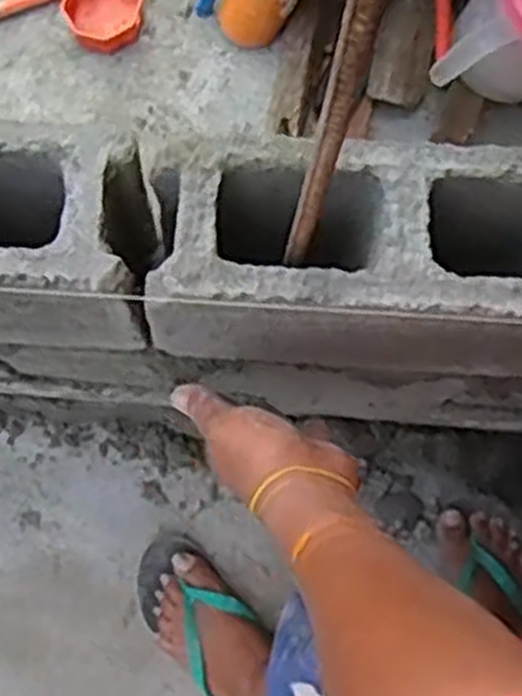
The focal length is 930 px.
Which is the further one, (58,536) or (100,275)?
(58,536)

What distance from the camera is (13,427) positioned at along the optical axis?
1174 millimetres

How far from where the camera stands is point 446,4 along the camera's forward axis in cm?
122.1

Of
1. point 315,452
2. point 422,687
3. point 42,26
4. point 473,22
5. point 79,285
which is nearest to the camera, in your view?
point 422,687

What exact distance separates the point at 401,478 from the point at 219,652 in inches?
11.81

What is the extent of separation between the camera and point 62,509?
1.17 m

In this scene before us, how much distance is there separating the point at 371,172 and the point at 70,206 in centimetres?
16.7

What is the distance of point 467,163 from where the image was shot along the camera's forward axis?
51.2 centimetres

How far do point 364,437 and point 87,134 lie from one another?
690mm

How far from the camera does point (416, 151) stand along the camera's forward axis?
51.2cm

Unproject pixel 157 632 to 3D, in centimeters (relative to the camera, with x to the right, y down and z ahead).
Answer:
(-12.2, 32.9, 112.7)

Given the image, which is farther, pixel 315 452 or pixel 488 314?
pixel 315 452

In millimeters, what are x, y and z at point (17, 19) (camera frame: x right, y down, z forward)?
(-341, -459, 1245)

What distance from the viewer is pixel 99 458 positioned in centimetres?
117.7

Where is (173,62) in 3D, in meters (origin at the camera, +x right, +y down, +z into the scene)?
(-0.122, -0.400, 1.268)

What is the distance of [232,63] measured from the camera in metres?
1.27

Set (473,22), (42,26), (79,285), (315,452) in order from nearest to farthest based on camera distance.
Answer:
(79,285), (315,452), (473,22), (42,26)

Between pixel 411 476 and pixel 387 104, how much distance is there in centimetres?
48.3

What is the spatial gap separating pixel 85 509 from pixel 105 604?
11.5 centimetres

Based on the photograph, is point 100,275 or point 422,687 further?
point 100,275

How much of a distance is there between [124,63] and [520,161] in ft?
2.86

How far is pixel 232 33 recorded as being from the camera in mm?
1268

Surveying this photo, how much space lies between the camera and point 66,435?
3.853 ft
